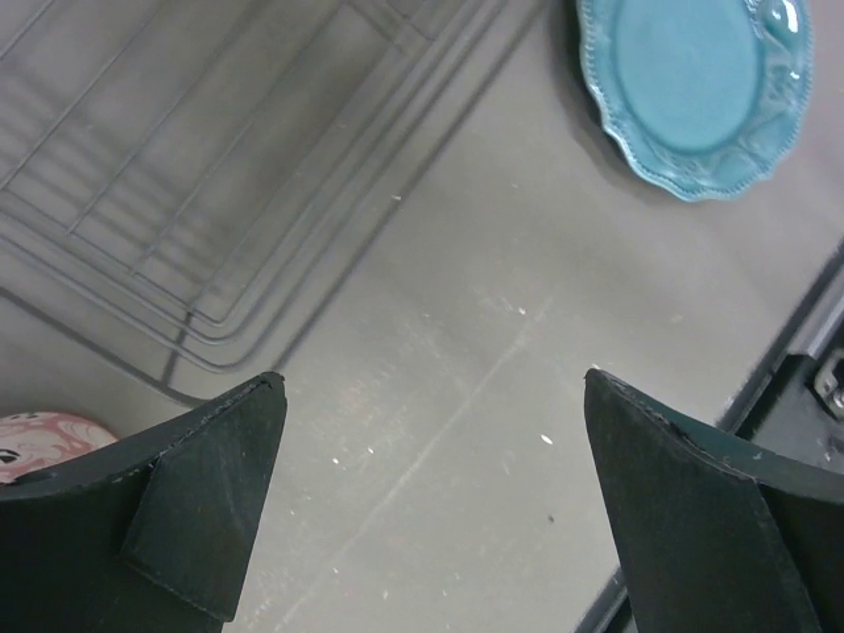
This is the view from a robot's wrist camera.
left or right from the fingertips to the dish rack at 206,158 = left
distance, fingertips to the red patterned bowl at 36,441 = 192 mm
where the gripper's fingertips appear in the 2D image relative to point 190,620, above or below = above
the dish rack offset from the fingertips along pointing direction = 149 mm
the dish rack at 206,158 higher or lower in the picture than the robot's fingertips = higher
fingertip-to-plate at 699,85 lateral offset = 191 mm to the right
